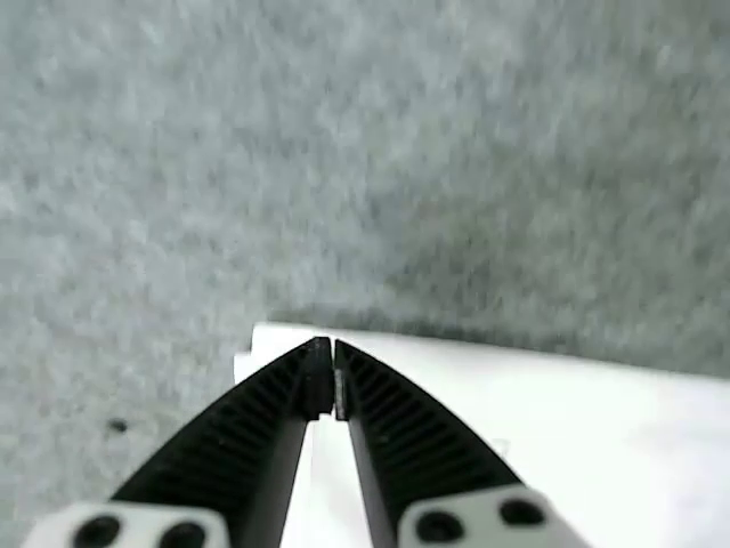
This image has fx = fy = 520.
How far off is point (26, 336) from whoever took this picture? Roughly 0.156 metres.
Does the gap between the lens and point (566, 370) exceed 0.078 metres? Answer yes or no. Yes.
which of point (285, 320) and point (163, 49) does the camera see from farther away Point (285, 320).
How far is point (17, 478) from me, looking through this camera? Roughly 0.178 metres.
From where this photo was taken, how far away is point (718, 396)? Roughly 0.160 metres.
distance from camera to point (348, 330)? Roughly 0.156 metres.
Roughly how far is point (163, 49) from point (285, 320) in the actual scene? Roughly 0.078 metres.
